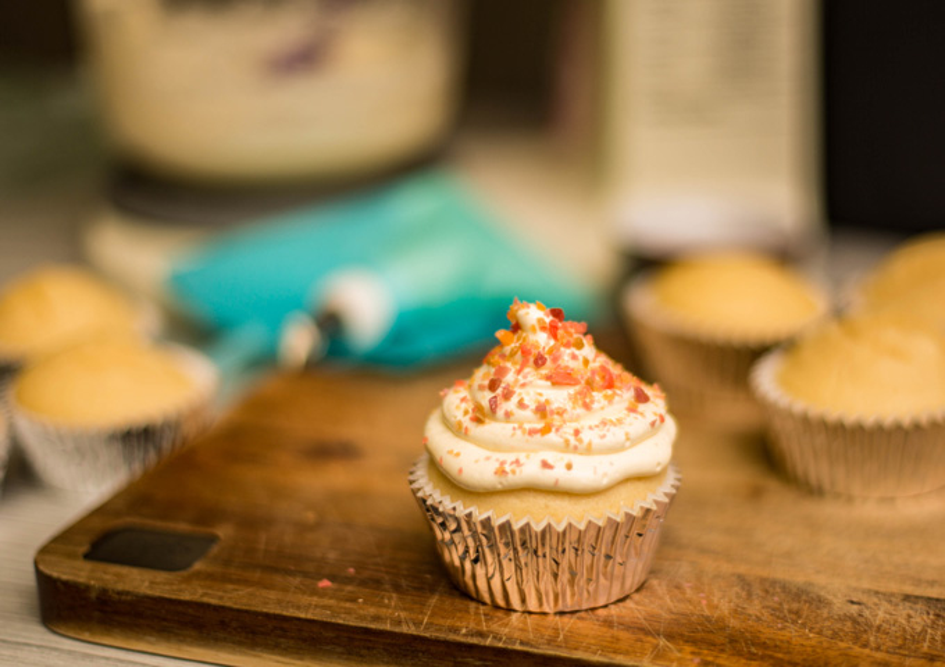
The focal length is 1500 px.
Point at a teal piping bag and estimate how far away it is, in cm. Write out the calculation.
Position in the image: (373, 280)
Edge pixels: (173, 296), (585, 284)
Span in the image = √((585 - 173)² + (296 - 284)²) = 412 px
Physical span ≈ 16.2 cm
Depth = focal length × physical span / span in the image = 1500 × 16.2 / 412 = 59.0 cm
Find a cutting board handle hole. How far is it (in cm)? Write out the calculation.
Position in the image: (152, 548)
Edge pixels: (89, 548), (218, 539)
Span in the image = √((218 - 89)² + (548 - 539)²) = 129 px
Physical span ≈ 3.6 cm
Depth = focal length × physical span / span in the image = 1500 × 3.6 / 129 = 41.9 cm
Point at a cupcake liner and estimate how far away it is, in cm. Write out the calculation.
Position in the image: (544, 550)
Edge pixels: (438, 545), (652, 556)
Span in the image = √((652 - 438)² + (556 - 545)²) = 214 px
Physical span ≈ 5.4 cm
Depth = focal length × physical span / span in the image = 1500 × 5.4 / 214 = 37.9 cm
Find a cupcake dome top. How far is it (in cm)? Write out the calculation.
Position in the image: (104, 384)
Edge pixels: (13, 389), (193, 380)
Span in the image = √((193 - 13)² + (389 - 380)²) = 180 px
Physical span ≈ 5.6 cm
Depth = focal length × physical span / span in the image = 1500 × 5.6 / 180 = 46.7 cm
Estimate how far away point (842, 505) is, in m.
0.44
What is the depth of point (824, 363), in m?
0.46
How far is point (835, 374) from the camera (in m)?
0.45
